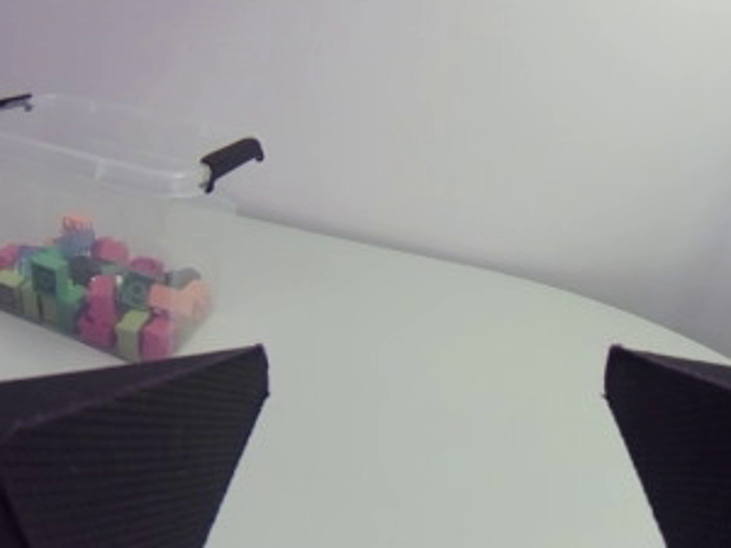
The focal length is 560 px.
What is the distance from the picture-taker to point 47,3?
2.419ft

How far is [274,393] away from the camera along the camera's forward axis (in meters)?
0.45

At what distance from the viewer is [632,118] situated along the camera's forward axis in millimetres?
700

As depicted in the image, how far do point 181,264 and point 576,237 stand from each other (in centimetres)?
58.5

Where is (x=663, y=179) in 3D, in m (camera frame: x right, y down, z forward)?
(0.439, -0.136, 0.726)

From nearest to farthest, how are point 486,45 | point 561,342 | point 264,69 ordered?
1. point 561,342
2. point 486,45
3. point 264,69

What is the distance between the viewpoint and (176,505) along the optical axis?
0.255 feet

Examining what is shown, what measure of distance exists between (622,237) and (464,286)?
10.46 inches

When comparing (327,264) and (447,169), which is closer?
(327,264)

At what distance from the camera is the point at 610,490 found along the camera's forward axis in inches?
15.45

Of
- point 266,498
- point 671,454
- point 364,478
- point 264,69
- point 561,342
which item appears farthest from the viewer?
point 264,69

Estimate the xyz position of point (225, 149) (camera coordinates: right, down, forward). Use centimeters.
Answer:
(-11.2, -9.5, 42.2)

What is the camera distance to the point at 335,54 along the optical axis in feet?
2.38

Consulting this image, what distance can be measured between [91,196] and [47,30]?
0.61 m

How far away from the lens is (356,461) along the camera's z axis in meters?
0.40

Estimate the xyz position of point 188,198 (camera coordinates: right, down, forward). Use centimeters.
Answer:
(-12.8, -5.2, 38.4)

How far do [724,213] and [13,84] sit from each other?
1217 millimetres

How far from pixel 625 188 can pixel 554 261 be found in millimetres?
154

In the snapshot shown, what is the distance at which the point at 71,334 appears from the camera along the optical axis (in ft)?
1.47

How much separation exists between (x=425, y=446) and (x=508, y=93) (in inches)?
19.90

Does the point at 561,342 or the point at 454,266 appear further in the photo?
the point at 454,266

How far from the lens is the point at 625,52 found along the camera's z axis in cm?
66.5

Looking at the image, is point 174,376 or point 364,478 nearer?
point 174,376
